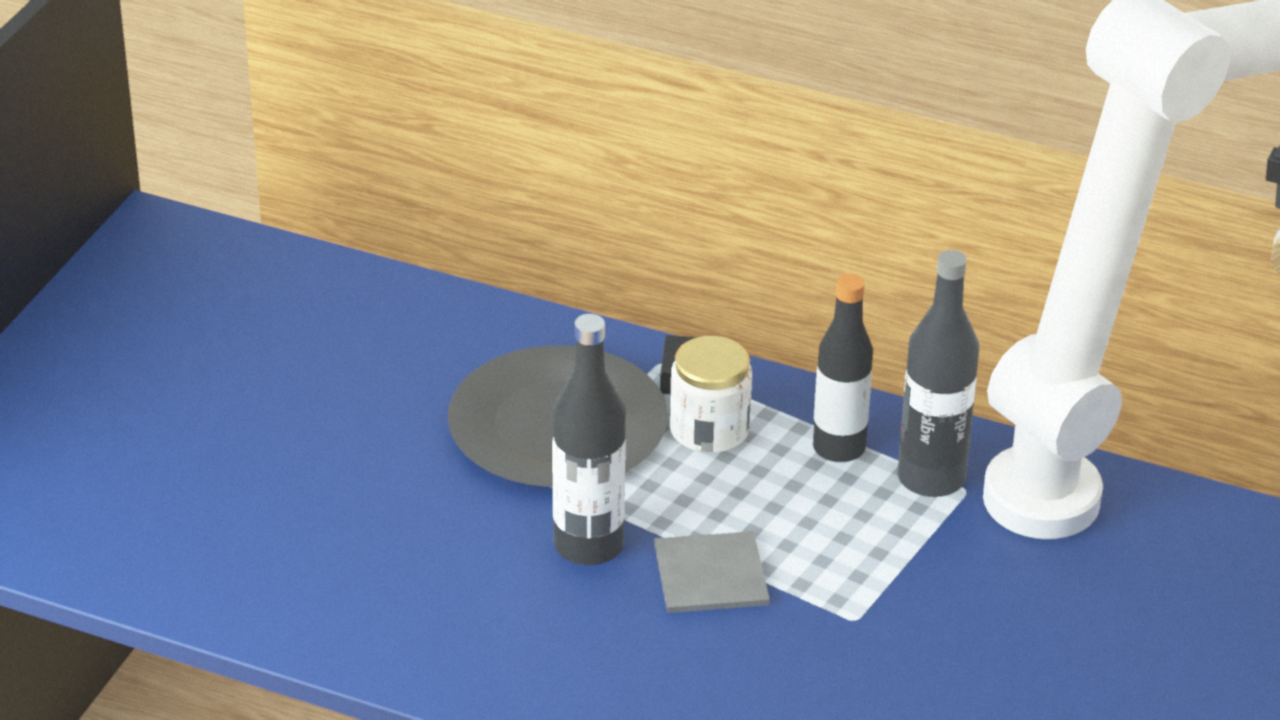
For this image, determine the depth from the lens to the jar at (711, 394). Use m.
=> 3.42
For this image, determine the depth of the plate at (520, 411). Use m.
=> 3.52
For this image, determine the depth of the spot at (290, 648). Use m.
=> 3.23
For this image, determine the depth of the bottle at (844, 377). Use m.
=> 3.39
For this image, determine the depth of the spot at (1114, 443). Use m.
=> 3.91
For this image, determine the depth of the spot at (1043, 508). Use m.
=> 3.36
